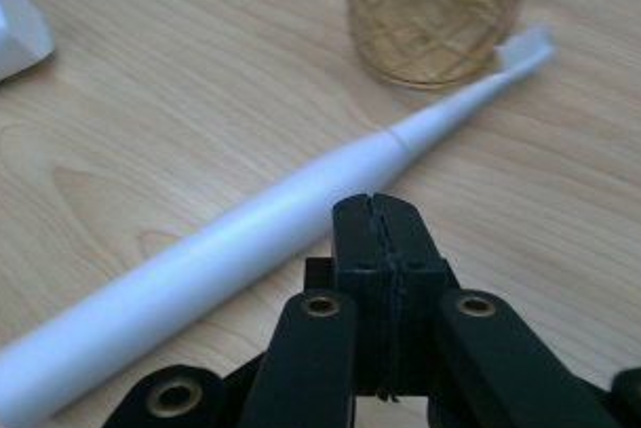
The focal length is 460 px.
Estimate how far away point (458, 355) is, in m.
0.06
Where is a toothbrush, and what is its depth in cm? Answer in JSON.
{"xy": [36, 376], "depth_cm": 12.8}
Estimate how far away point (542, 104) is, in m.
0.19
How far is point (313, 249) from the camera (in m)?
0.16
